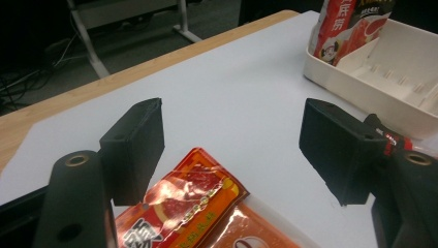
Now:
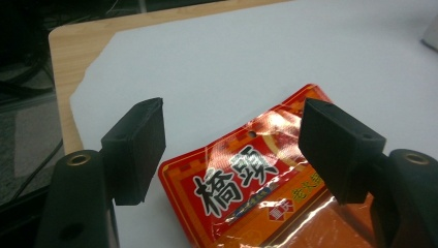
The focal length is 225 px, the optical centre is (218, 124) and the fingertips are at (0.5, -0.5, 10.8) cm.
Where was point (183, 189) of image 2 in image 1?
out of view
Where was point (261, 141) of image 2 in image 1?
[152, 211]
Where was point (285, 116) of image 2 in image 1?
[174, 182]
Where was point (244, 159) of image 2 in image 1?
[135, 233]
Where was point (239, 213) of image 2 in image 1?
out of view
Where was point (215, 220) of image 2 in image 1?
out of view
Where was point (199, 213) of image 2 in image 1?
out of view
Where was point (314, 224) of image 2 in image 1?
out of view
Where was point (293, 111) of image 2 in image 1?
[182, 175]
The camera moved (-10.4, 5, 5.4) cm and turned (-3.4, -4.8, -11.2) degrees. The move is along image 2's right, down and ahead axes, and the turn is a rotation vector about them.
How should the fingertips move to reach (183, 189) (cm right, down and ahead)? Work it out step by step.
Match in image 1: out of view, so can't triangulate
Depth by eye ≈ 15.3 cm
Right of the camera = (x - centre x) × depth / focal length = (183 - 218) × 15.3 / 225 = -2.4 cm
Down from the camera = (y - centre y) × depth / focal length = (189 - 124) × 15.3 / 225 = 4.4 cm
Offset = (right, down, depth) - fingertips = (-2.4, 4.4, 15.3) - (0.5, -0.5, 10.8) = (-2.9, 4.9, 4.5) cm
Between the fingers? no
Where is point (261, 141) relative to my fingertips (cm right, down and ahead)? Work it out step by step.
Match in image 1: (152, 211)
Lens distortion: small
Corrected for the turn = (152, 211) rotated by (3.4, 4.8, 11.2) degrees = (159, 182)
Parallax in x = 159 - 261 = -102 px
Pixels from centre = 159 - 218 = -59 px
Depth = (focal length × move right - pixels from centre × move ahead) / parallax = (225 × (-10.4) - (-59) × 5.4) / (-102) = (-2340 - (-318.6)) / (-102) = -2021.4 / (-102) = 19.8 cm
Right of the camera = (x - centre x) × depth / focal length = (261 - 218) × 19.8 / 225 = 3.8 cm
Down from the camera = (y - centre y) × depth / focal length = (141 - 124) × 19.8 / 225 = 1.5 cm
Offset = (right, down, depth) - fingertips = (3.8, 1.5, 19.8) - (0.5, -0.5, 10.8) = (3.3, 2.0, 9.0) cm
Between the fingers? no
